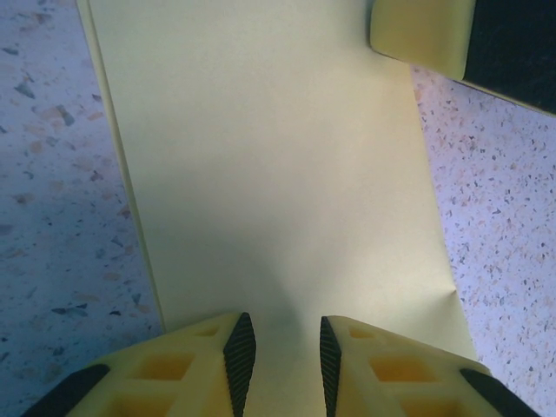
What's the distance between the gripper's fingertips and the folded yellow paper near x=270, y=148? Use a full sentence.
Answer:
The distance from the fingertips to the folded yellow paper near x=270, y=148 is 5.2 centimeters.
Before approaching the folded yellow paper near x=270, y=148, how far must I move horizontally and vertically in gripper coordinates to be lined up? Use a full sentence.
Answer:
It's 0.4 centimeters left and 4.4 centimeters up in the gripper's frame.
